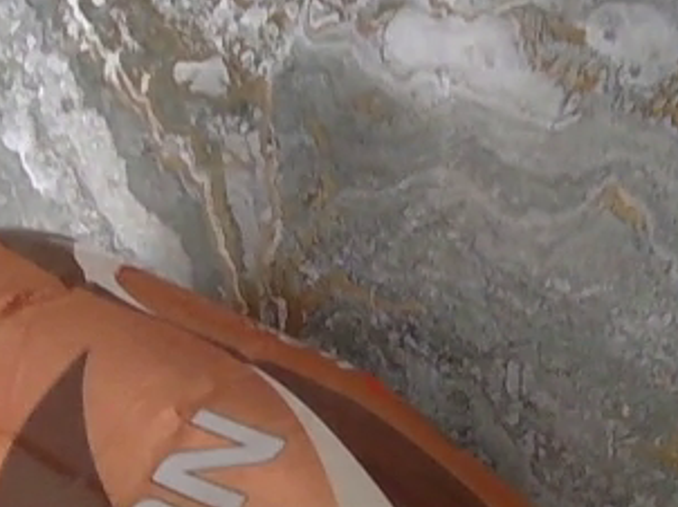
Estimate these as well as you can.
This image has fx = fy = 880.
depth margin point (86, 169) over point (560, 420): 2.7 inches
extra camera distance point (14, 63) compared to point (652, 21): 3.6 inches
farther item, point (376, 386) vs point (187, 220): Point (187, 220)
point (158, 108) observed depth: 7.7 inches
